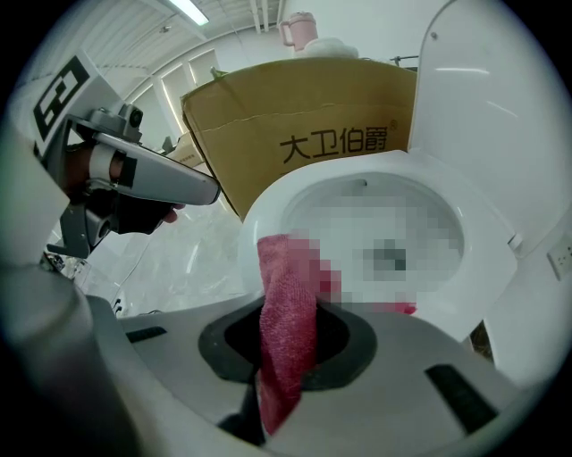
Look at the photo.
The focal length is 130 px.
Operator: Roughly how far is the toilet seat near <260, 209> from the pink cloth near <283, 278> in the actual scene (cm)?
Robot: ~15.7cm
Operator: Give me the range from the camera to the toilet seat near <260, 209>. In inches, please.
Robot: ~8.6in
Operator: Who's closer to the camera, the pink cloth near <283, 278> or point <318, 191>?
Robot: the pink cloth near <283, 278>
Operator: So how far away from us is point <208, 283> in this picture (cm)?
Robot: ~59.3cm
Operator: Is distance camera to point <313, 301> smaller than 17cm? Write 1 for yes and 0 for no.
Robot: 1
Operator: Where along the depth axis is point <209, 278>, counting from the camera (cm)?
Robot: ~60.9cm
